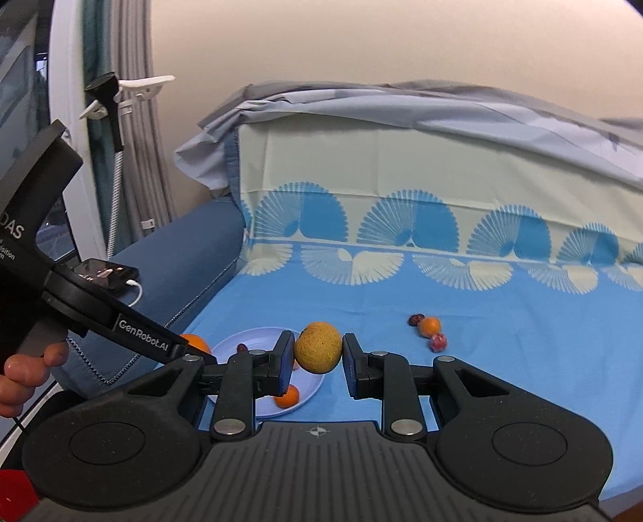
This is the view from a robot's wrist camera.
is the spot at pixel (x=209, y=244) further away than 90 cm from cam nope
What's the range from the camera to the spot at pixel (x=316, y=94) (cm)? 72.3 cm
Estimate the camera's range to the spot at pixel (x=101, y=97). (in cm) 60.2 cm
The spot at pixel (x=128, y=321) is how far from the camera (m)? 0.121 m
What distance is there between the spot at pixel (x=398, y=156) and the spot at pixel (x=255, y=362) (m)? 0.731 m
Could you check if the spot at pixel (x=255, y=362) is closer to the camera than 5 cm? nope
